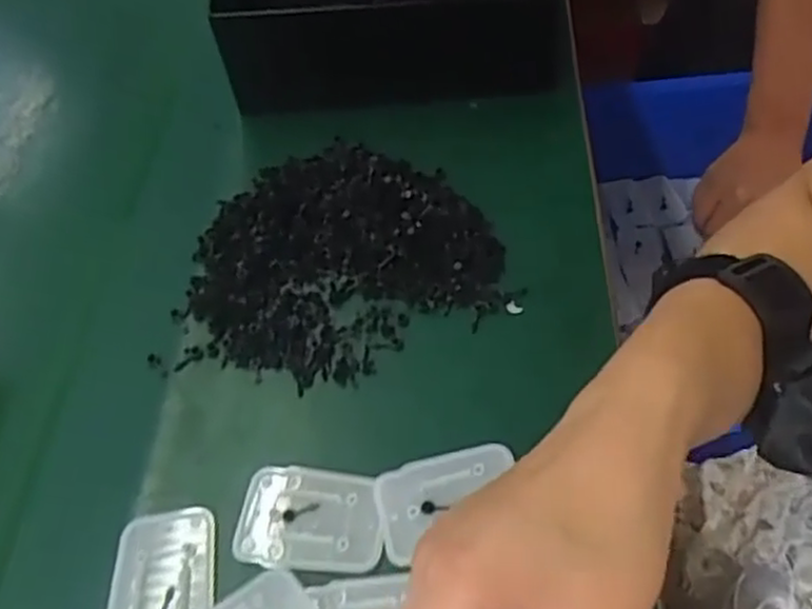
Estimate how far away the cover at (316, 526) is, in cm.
36.1
